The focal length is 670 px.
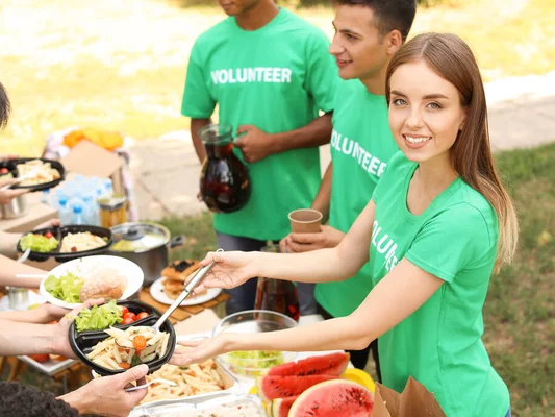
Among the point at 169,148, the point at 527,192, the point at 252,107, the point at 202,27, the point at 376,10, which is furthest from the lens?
the point at 202,27

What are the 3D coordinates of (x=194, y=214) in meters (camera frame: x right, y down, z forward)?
(-0.95, 0.07, 7.61)

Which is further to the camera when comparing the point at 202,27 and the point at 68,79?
the point at 202,27

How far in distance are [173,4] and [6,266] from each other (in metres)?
15.1

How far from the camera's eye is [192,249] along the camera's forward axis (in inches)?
264

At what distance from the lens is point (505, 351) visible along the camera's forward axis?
513 centimetres

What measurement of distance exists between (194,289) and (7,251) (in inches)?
77.1

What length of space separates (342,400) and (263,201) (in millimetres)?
1960

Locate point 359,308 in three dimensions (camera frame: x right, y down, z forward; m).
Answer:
(0.31, 0.37, 2.51)

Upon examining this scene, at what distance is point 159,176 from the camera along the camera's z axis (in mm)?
8563

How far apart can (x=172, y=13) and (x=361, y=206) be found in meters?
14.0

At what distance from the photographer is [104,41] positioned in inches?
563

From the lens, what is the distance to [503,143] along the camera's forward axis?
9.15m

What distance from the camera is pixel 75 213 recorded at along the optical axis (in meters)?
4.50

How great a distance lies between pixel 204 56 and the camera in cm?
445

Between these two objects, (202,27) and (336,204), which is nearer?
(336,204)

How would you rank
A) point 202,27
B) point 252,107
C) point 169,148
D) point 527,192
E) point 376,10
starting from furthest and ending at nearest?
point 202,27, point 169,148, point 527,192, point 252,107, point 376,10

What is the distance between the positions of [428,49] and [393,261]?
790 millimetres

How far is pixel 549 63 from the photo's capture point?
12.0m

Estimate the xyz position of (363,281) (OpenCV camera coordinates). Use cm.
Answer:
(46, 39, 356)

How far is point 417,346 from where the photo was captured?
258cm

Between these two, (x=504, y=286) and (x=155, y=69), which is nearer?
(x=504, y=286)

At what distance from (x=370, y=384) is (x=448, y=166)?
1014 mm
